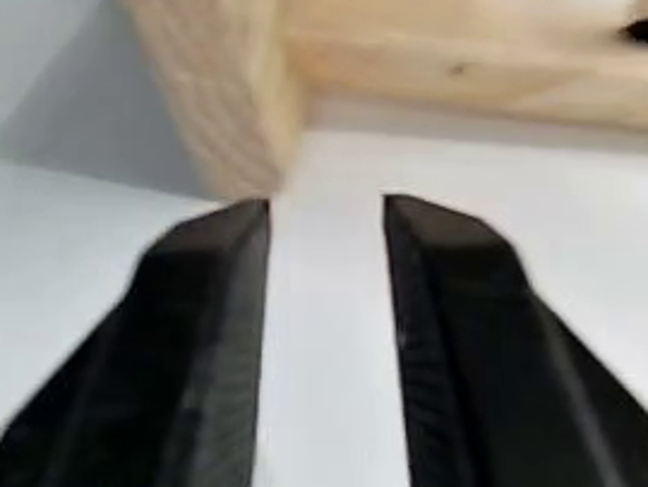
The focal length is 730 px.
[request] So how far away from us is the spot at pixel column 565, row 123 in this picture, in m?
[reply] I'd estimate 0.225 m.
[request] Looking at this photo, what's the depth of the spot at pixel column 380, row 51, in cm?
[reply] Depth: 20.4 cm.
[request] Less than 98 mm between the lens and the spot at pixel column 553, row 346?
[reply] yes
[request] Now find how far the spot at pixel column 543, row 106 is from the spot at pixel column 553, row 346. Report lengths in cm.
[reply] Around 15.6 cm.
